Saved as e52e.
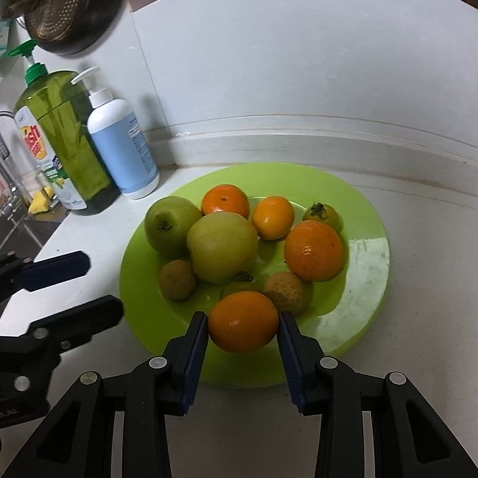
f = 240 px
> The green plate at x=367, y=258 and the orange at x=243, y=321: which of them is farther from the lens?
The green plate, it's more distant.
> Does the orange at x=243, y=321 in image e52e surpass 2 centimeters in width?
Yep
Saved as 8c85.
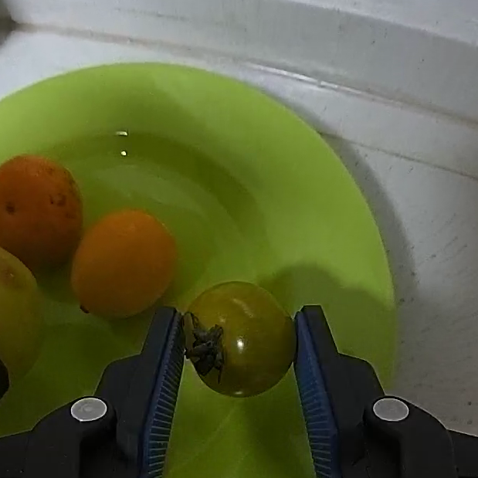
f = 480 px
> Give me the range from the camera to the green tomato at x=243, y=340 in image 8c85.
10.6 centimeters from the camera.
